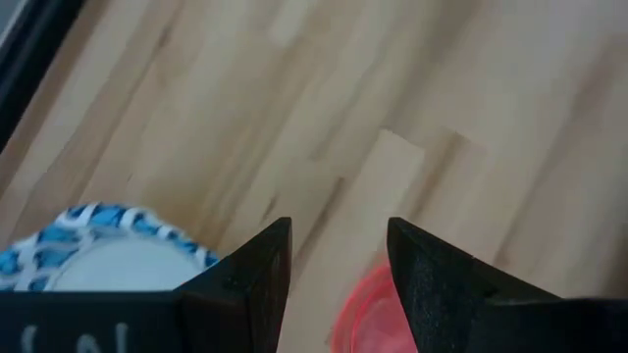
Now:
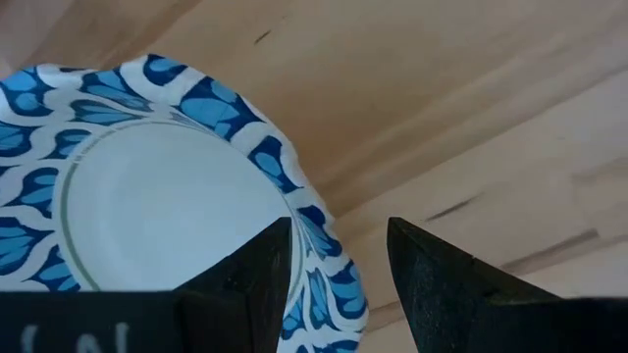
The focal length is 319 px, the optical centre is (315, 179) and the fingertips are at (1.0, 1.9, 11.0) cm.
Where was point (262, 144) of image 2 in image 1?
[137, 216]
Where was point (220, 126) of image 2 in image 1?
[113, 221]
